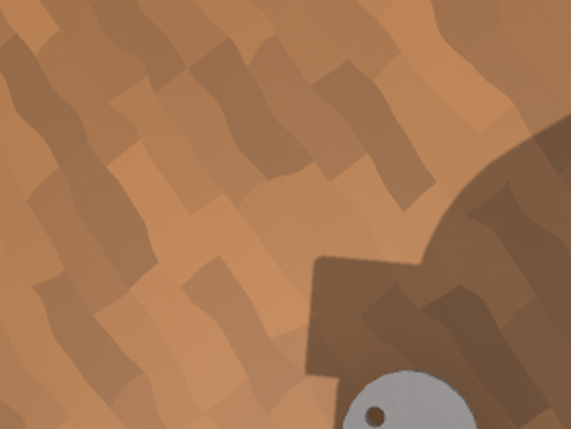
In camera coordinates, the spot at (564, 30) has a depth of 16.5 cm.
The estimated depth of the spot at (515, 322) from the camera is 16.1 cm.
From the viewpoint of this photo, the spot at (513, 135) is 16.5 cm away.
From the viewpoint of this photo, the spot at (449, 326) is 16.5 cm away.
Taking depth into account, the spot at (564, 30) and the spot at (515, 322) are 5.8 cm apart.
